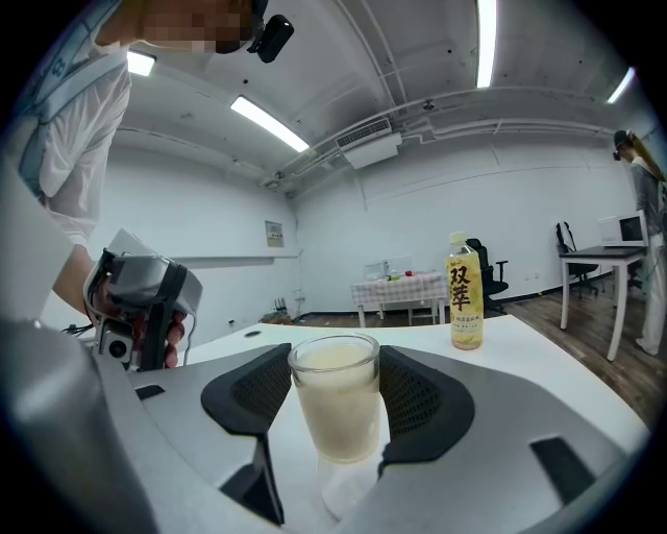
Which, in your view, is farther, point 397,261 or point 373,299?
point 397,261

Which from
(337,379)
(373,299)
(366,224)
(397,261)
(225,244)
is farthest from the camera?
(366,224)

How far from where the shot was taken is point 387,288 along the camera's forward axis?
1.612 meters

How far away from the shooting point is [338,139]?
2032 millimetres

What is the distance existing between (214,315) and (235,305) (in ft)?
1.262

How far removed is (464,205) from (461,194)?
0.200 meters

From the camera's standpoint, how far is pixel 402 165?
96.39 inches

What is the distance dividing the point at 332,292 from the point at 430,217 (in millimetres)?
2347

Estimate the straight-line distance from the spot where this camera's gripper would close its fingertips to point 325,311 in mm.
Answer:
3453

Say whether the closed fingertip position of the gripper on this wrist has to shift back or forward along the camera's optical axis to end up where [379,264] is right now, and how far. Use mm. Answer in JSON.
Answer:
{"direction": "forward", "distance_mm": 2259}

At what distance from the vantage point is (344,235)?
3112 millimetres

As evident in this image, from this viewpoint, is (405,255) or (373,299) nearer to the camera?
(373,299)

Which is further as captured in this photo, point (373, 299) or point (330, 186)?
point (330, 186)

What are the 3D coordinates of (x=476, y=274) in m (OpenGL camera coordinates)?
(0.224, -0.010, -0.201)

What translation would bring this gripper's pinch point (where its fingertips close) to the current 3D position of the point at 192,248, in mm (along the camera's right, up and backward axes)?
(-2017, 336, -1666)

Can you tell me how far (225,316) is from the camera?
7.029ft

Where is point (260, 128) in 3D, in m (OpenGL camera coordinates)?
(-1.148, 2.135, -1.799)

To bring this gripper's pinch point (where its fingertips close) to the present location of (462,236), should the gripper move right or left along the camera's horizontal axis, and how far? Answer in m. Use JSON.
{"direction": "right", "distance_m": 0.221}

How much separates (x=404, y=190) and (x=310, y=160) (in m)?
1.841

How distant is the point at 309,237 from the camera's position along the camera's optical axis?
354.3 centimetres

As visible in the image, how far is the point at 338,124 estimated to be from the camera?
211.6 centimetres

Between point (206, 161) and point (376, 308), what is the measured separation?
3965 mm

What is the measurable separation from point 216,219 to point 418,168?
11.510 ft

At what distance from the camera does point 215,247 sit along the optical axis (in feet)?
6.814

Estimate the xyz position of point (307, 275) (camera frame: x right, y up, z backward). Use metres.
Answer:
(-0.636, -0.167, -3.625)

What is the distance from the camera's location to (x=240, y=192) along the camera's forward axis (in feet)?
8.173

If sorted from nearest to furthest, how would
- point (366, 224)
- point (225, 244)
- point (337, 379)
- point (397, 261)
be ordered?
point (337, 379) < point (397, 261) < point (225, 244) < point (366, 224)
